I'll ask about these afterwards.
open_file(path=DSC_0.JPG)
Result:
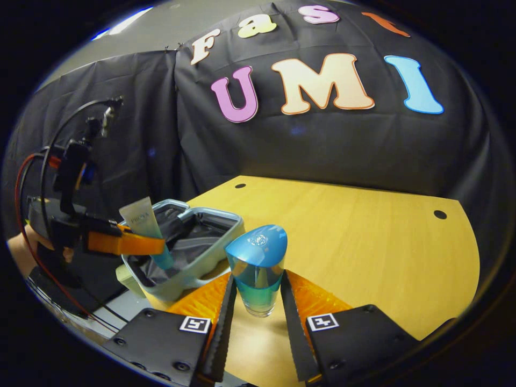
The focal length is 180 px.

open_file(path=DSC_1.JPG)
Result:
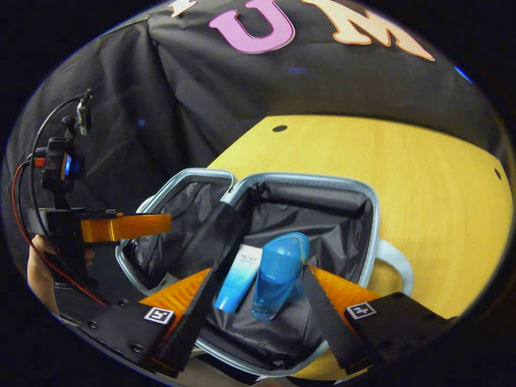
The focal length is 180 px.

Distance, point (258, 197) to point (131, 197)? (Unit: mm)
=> About 973 mm.
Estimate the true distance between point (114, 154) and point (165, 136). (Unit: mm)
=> About 341 mm.
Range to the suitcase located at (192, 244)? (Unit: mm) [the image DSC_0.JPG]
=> About 446 mm.
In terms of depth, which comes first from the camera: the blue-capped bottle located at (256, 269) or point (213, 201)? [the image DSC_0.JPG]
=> The blue-capped bottle located at (256, 269).
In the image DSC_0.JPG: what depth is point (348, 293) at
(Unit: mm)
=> About 243 mm.
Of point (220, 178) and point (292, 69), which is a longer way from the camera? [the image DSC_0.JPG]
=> Point (220, 178).
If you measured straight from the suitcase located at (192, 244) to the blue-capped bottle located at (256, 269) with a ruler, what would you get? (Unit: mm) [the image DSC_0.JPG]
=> About 415 mm.
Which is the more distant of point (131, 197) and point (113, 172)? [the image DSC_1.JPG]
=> Point (131, 197).
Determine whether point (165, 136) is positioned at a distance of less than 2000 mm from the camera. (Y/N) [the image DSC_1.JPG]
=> Y.
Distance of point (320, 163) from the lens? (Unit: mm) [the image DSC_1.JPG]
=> About 381 mm.
